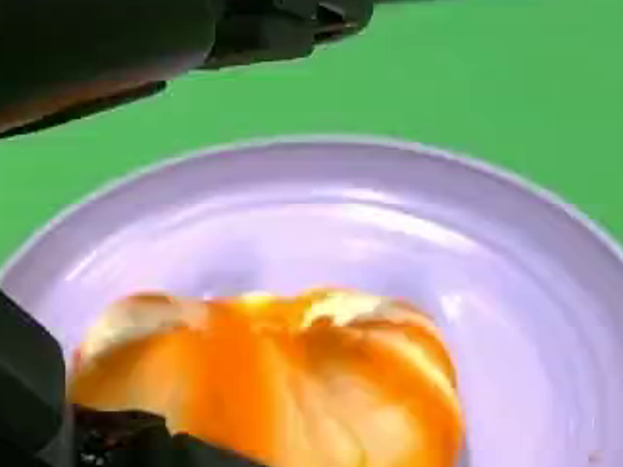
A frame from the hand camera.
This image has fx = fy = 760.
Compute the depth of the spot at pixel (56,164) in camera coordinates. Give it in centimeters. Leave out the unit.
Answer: 34.6
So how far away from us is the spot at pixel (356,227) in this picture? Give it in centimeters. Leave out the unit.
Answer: 28.1
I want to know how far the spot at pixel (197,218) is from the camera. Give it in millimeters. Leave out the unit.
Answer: 281
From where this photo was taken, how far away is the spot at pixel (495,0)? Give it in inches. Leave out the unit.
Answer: 19.9
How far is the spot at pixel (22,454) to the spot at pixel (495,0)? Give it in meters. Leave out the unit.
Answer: 0.475
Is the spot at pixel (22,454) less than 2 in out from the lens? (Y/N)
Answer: N
